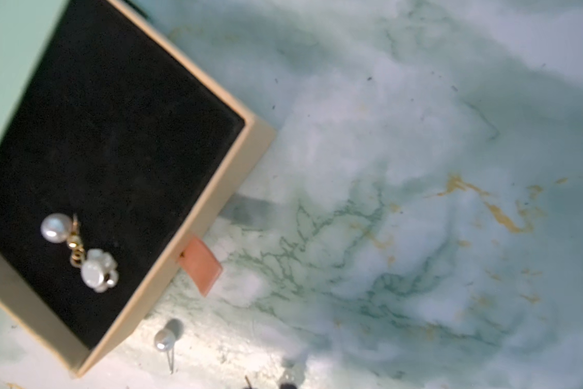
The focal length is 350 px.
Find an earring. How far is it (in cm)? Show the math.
Location: (60, 229)
Endpoints: (49, 215), (113, 286)
Size in the image = √((113 - 49)² + (286 - 215)²) = 96 px
Real size ≈ 2.7 cm
Distance from the camera = focal length × real size / size in the image = 350 × 2.7 / 96 = 9.8 cm
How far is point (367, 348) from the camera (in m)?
0.118
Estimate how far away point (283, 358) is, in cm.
12.3
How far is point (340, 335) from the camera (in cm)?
11.9
